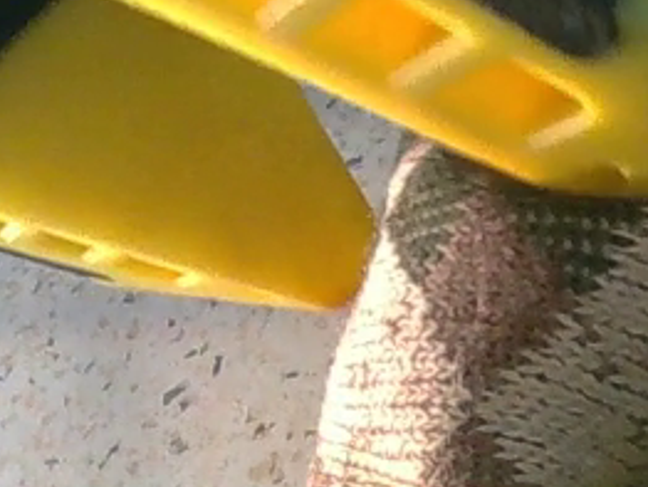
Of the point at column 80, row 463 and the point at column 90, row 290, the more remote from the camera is the point at column 90, row 290.
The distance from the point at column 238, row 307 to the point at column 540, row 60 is 13.4 centimetres.
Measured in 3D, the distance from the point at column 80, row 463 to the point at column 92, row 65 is 8.9 centimetres.
